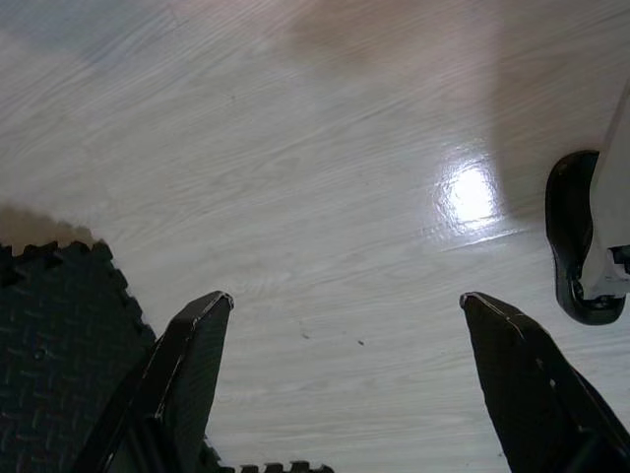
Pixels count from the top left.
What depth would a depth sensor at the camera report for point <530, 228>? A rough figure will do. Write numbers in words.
Forty-nine centimetres
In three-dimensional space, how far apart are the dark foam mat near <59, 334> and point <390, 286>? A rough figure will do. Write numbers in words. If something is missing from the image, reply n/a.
Fifty centimetres
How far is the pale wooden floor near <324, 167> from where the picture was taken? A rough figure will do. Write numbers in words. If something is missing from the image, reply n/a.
Fifty-two centimetres
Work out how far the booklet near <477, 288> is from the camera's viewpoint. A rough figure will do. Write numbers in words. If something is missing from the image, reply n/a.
n/a
